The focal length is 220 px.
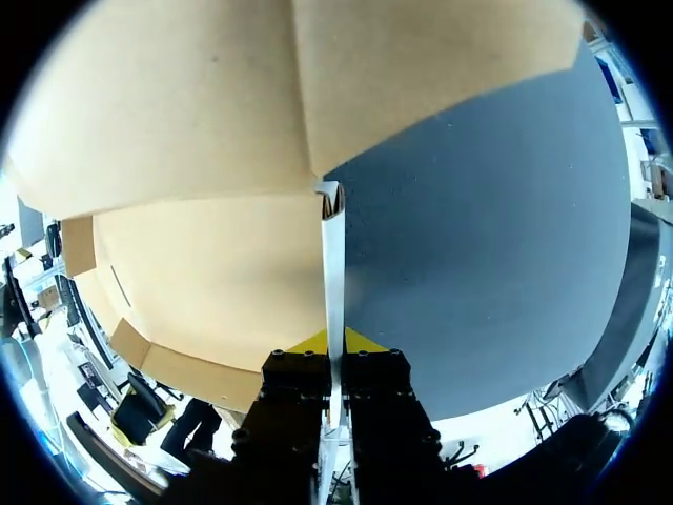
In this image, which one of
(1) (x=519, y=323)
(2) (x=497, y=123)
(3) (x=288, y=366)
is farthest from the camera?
(1) (x=519, y=323)

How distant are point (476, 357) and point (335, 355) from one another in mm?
174

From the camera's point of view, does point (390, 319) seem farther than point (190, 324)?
Yes

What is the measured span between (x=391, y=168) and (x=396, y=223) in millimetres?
39

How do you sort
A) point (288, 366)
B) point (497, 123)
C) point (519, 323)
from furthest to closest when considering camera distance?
point (519, 323) → point (497, 123) → point (288, 366)

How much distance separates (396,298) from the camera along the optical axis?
0.554 feet

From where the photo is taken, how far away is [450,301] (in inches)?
6.39

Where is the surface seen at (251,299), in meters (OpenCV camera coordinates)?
(-0.048, 0.026, 0.114)

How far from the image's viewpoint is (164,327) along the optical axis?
0.128m

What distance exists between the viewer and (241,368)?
133 mm

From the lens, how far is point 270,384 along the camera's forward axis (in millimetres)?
67

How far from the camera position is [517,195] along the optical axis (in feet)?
0.426

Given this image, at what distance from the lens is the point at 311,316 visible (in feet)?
0.371

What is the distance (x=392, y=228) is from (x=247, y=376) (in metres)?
0.150

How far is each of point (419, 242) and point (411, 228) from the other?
12 millimetres

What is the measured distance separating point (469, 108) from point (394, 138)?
0.069m

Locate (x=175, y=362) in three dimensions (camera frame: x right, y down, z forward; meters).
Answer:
(-0.136, 0.091, 0.130)

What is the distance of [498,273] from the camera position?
0.149 metres

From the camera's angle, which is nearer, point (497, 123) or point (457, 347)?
point (497, 123)

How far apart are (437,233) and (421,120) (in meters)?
0.085

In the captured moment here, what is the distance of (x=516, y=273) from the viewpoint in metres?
0.146

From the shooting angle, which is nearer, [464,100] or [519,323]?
[464,100]

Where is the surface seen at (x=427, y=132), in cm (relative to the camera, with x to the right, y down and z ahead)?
(6.3, -8.6, 13.2)
